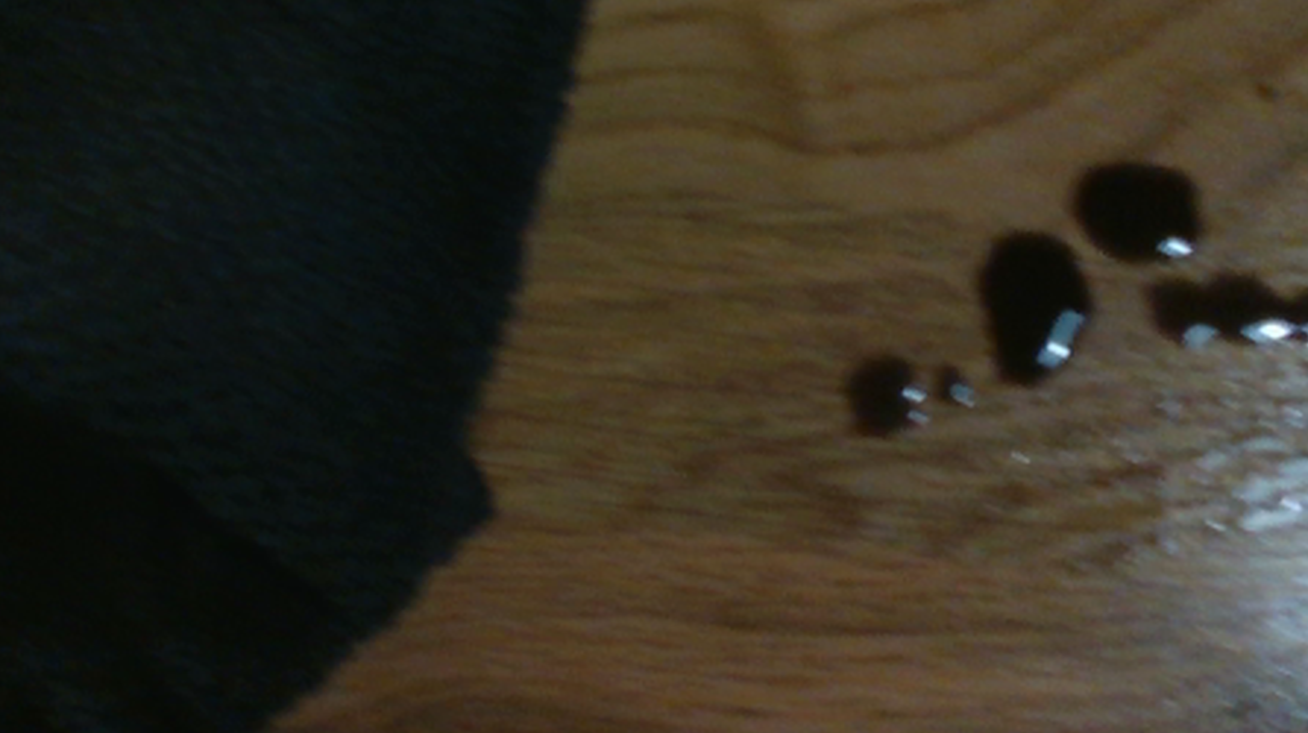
Width across the spill, please. Report lengths in mm. A rough figure will do.
=> I'd put it at 15 millimetres.
